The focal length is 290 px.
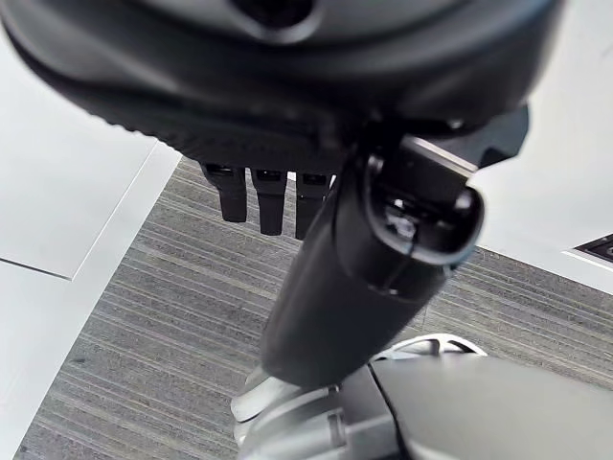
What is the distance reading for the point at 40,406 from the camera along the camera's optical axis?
55.6cm

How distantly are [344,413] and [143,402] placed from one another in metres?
0.661

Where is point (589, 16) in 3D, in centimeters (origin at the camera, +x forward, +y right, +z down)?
(24.4, 23.7, -19.6)

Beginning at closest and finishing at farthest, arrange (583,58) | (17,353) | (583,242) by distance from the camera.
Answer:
1. (583,58)
2. (17,353)
3. (583,242)

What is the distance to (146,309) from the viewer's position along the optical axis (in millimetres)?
635

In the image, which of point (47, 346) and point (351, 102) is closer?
point (351, 102)

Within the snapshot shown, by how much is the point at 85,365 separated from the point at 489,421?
0.752m

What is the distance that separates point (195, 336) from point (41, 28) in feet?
2.166

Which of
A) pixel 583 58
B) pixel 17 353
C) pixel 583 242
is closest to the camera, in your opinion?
pixel 583 58

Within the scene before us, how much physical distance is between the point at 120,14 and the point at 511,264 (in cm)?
81.3

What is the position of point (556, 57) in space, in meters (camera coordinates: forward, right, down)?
(0.287, 0.238, -0.184)

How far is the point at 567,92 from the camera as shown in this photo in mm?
317

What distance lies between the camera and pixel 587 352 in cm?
63.9

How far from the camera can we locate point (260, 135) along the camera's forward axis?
0.059 metres

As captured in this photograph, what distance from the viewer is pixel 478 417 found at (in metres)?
0.081

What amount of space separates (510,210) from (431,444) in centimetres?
64.0

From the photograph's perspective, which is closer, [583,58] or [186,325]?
[583,58]

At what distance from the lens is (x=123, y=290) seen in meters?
0.643

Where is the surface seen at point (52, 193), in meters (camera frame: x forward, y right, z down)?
(0.456, -0.420, -0.075)

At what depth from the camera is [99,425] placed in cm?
55.3

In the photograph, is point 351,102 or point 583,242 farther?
point 583,242

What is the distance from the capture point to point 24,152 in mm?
398

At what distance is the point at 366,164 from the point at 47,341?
0.737 m
